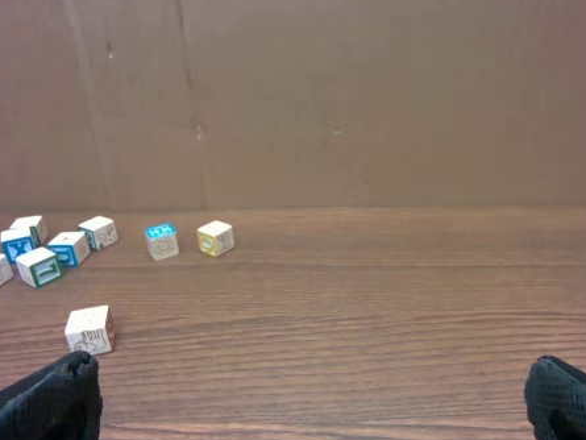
From where the camera stands, is pixel (x=28, y=202) or pixel (x=291, y=95) closer?
Answer: Pixel (x=291, y=95) is in front.
Give the 3D distance separating pixel (x=331, y=87) and pixel (x=311, y=314). No need to be exact.
Answer: About 31 centimeters apart.
distance from camera to pixel (x=331, y=87)? No need to be exact.
Answer: Roughly 57 centimeters.
Camera-to-pixel (x=419, y=281) range? No need to be exact.
Answer: That's 45 centimeters.
What's the as-the-crow-flies distance from pixel (x=69, y=330) to pixel (x=419, y=281)? No need to be exact.
Answer: Looks like 33 centimeters.
I'm wondering how far pixel (x=291, y=95) is from pixel (x=28, y=202). No need to be exact.
Answer: approx 44 centimeters
What's the distance to pixel (x=69, y=330) from the camera position? No need to be exact.
Answer: I'd say 36 centimeters.
